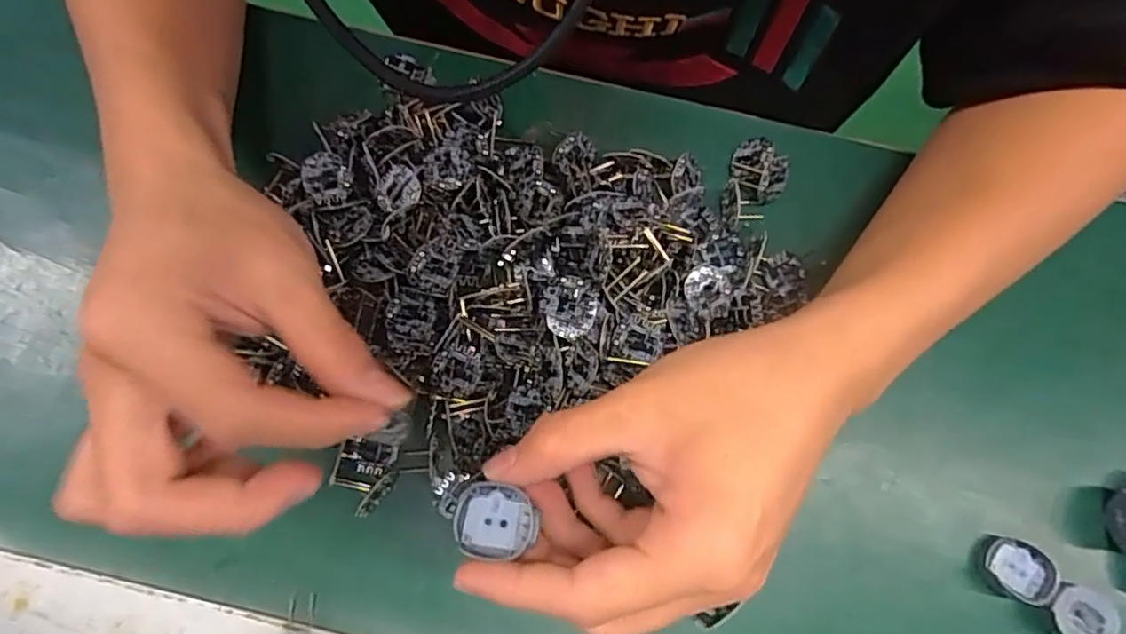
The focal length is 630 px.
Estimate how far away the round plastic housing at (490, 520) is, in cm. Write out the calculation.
Edge pixels: (452, 520), (540, 520)
True size ≈ 2.9 cm
Size in the image = 540 - 452 = 88 px
Depth = focal length * true size / size in the image = 630 * 2.9 / 88 = 20.8 cm
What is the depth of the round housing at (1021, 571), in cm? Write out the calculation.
Edge pixels: (984, 554), (1058, 587)
True size ≈ 3.8 cm
Size in the image = sqrt((1058 - 984)^2 + (587 - 554)^2) = 81 px
Depth = focal length * true size / size in the image = 630 * 3.8 / 81 = 29.6 cm
